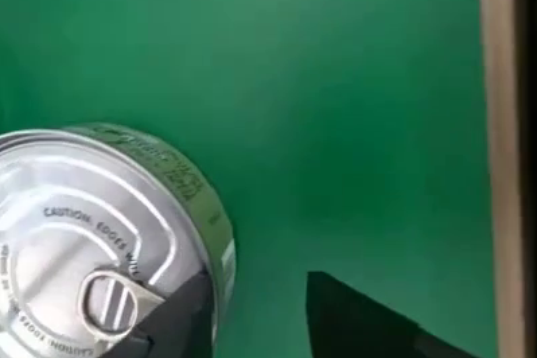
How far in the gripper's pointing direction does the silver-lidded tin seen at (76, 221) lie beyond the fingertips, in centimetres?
0.5 centimeters.
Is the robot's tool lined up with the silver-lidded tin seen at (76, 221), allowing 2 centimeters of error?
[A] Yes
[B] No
B
